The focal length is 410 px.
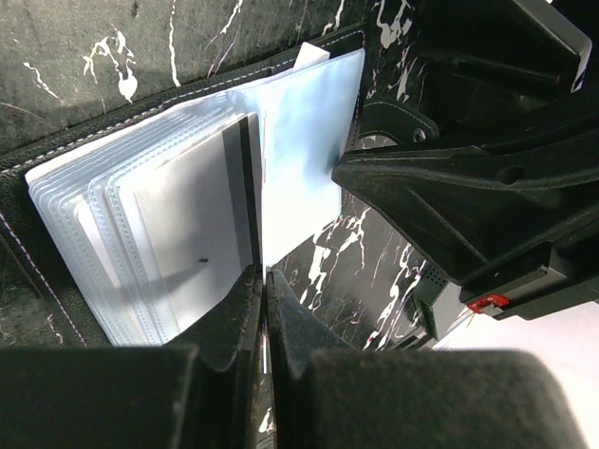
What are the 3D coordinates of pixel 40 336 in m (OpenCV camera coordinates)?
(-0.091, 0.039, 0.137)

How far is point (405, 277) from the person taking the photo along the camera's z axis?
0.41 meters

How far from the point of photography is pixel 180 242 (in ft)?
0.45

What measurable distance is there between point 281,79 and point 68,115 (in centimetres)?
7.6

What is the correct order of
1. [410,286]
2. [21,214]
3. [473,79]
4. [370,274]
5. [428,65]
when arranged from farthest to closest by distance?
[410,286], [370,274], [428,65], [473,79], [21,214]

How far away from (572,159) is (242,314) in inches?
4.65

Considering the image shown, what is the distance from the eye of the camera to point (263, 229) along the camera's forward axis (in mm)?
182

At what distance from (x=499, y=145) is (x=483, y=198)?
0.070ft

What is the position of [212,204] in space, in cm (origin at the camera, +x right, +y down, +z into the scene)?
(-3.0, -0.7, 14.1)

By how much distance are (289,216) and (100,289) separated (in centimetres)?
9.5

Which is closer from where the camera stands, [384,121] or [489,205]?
[489,205]

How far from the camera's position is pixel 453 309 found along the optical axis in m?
0.52

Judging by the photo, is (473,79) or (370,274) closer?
(473,79)

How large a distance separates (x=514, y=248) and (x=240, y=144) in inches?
4.48

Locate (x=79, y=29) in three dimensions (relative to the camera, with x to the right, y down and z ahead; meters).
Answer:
(-0.057, -0.051, 0.103)

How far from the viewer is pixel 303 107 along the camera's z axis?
0.17 m

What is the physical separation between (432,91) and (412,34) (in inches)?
2.00

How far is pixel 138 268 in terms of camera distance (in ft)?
0.41

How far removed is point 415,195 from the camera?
0.19 m

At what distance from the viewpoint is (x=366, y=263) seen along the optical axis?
0.32m

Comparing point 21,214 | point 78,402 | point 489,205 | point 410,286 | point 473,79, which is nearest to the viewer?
point 78,402

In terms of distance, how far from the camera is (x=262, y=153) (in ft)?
0.51

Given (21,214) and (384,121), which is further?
(384,121)
